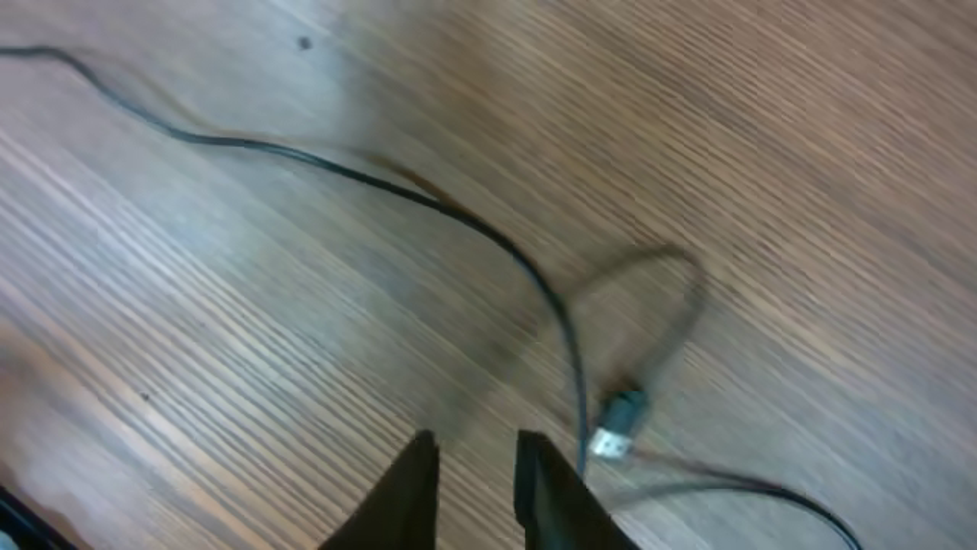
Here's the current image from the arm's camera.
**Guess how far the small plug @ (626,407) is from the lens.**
20 centimeters

